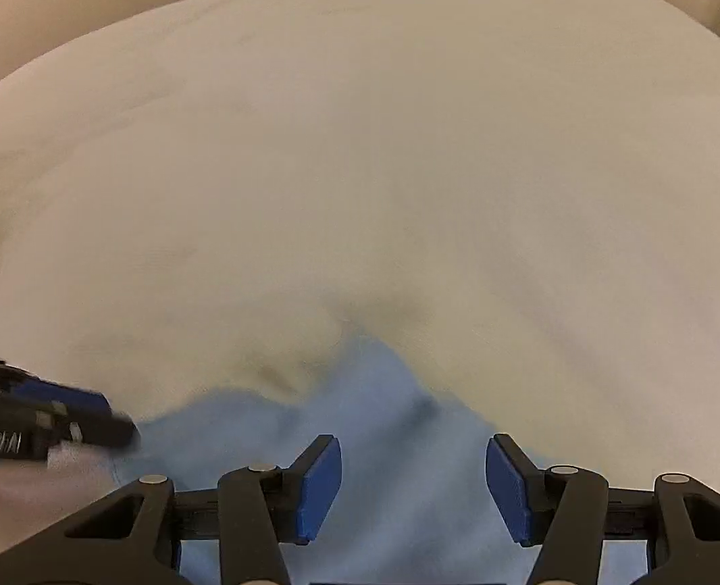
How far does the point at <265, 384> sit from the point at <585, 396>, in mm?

176 mm.

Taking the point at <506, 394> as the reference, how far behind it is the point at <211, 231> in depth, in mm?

71 mm.

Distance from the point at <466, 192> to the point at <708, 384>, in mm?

210 mm.

